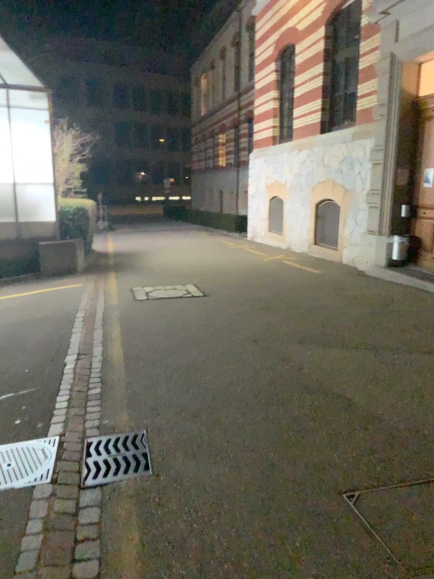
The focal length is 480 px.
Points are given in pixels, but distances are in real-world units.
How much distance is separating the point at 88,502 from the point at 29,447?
0.69 m

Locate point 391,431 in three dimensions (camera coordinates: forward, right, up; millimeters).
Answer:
(3008, 1091, -928)

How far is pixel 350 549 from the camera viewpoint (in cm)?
204

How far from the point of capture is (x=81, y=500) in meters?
2.44

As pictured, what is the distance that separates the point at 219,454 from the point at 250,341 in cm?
223

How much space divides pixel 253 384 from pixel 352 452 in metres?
1.16

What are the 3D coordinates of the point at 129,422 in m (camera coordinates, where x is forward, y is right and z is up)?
(3.25, -0.59, -0.94)

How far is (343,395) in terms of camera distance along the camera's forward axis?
356 centimetres

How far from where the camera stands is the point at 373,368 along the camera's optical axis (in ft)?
13.4

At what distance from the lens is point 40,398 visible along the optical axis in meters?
3.64

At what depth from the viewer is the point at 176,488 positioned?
2.50m

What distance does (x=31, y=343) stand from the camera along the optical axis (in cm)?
488

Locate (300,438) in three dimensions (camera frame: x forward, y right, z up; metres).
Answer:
(2.96, 0.52, -0.96)

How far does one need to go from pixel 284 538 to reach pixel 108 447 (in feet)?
4.13

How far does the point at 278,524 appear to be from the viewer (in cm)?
220

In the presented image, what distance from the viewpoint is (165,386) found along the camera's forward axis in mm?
3838
